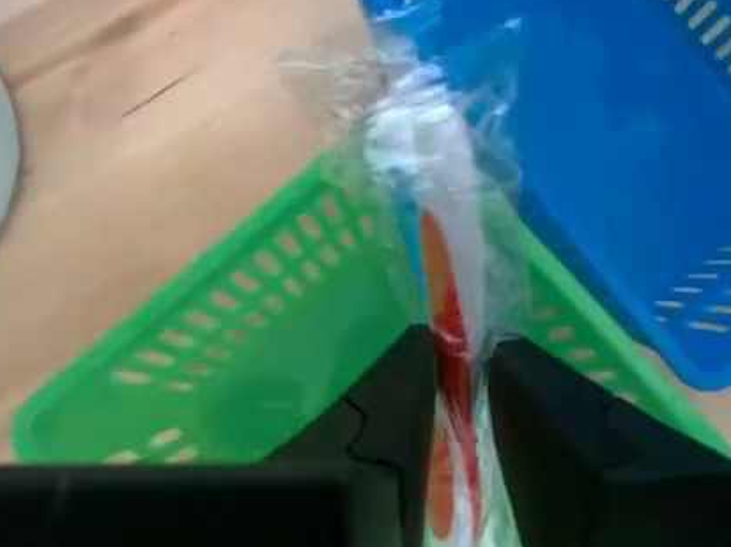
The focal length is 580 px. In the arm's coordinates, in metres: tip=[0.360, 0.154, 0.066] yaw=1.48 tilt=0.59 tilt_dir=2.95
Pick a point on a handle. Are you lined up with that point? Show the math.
Handle: pixel (446, 331)
Spot straight below the gripper: (463, 356)
Error right in the image ≈ -0.005 m
Error up in the image ≈ 0.004 m
Image right, in the arm's axes = (cos(yaw), sin(yaw)) = (cos(1.48), sin(1.48)) = (0.091, 0.996)
Image up, in the arm's axes = (-sin(yaw), cos(yaw)) = (-0.996, 0.091)
Move = error right × image right + error up × image up = -0.005 × (0.091, 0.996) + 0.004 × (-0.996, 0.091) = (-0.004, -0.005) m
Target = tip + move = (0.360, 0.154) + (-0.004, -0.005) = (0.356, 0.149) m
Distance to move = √((-0.004)² + (-0.005)²) = 0.006 m
Lined up (within 0.02 m)? 0.006 < 0.02, so yes
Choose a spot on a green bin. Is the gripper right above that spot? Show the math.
Green bin: pixel (238, 349)
Spot straight below the gripper: (463, 356)
Error right in the image ≈ -0.058 m
Error up in the image ≈ 0.007 m
Image right, in the arm's axes = (cos(yaw), sin(yaw)) = (cos(1.48), sin(1.48)) = (0.091, 0.996)
Image up, in the arm's axes = (-sin(yaw), cos(yaw)) = (-0.996, 0.091)
Move = error right × image right + error up × image up = -0.058 × (0.091, 0.996) + 0.007 × (-0.996, 0.091) = (-0.012, -0.057) m
Target = tip + move = (0.360, 0.154) + (-0.012, -0.057) = (0.348, 0.097) m
Distance to move = √((-0.012)² + (-0.057)²) = 0.058 m
Lined up (within 0.02 m)? 0.058 ≥ 0.02, so no
